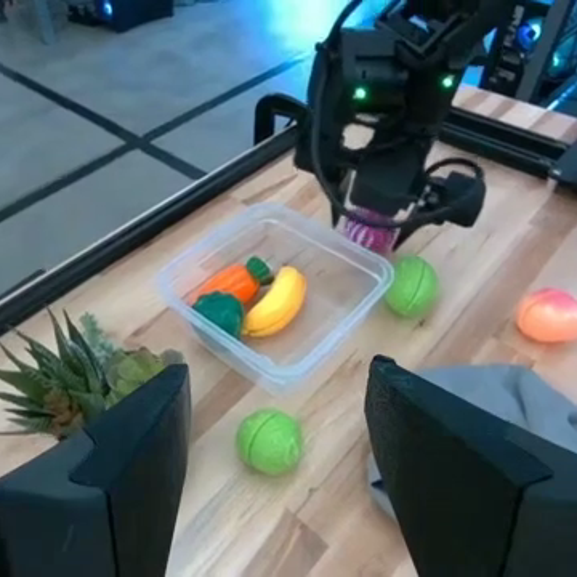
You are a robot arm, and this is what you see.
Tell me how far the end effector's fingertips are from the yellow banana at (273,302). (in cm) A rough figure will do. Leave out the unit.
39
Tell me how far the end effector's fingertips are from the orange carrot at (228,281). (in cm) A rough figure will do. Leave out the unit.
40
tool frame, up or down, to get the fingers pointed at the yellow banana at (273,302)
down
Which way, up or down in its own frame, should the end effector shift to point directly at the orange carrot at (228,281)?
down
